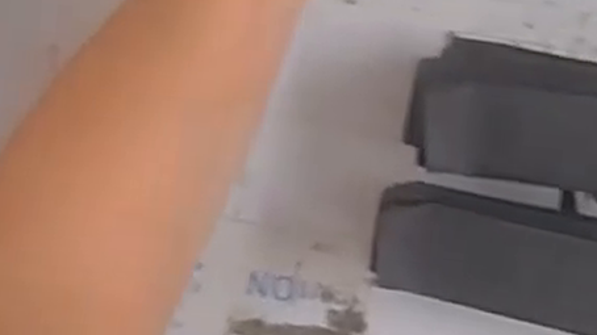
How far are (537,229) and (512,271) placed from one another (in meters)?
0.02

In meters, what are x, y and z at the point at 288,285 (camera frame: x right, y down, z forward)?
(-0.005, 0.060, 0.532)

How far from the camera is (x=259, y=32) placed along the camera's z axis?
1.322ft

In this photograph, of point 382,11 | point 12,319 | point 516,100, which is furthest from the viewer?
point 382,11

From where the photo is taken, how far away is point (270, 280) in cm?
53.5

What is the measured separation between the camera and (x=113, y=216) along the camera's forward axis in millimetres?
372

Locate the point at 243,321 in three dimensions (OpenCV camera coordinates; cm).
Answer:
(-2.7, 7.8, 53.2)

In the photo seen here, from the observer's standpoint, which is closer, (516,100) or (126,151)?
(126,151)

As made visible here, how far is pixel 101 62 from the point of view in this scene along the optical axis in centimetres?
38.9

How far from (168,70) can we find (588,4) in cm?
23.1

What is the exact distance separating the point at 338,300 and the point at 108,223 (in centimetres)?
18.0

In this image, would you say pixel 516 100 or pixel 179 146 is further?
pixel 516 100

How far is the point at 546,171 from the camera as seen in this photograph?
1.537 feet

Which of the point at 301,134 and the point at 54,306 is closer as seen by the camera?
the point at 54,306

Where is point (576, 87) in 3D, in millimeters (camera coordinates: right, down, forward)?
(127, -37, 463)

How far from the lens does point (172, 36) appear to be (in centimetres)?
39.3

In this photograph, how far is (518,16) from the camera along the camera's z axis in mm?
518

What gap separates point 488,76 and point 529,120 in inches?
1.08

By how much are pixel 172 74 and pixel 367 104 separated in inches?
6.58

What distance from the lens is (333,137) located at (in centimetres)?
53.6

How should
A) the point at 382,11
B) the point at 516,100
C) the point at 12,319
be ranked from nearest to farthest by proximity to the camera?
1. the point at 12,319
2. the point at 516,100
3. the point at 382,11

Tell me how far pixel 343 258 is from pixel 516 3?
158 mm

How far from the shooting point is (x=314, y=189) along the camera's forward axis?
53.6 centimetres
